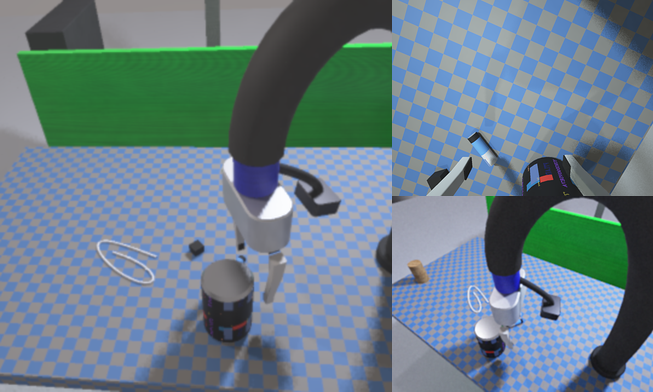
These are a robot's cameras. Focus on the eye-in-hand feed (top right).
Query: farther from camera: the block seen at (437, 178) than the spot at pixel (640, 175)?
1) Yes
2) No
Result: 2
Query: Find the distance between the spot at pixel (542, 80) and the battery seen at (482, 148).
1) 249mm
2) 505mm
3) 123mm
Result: 3
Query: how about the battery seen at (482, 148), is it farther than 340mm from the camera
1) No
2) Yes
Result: 1
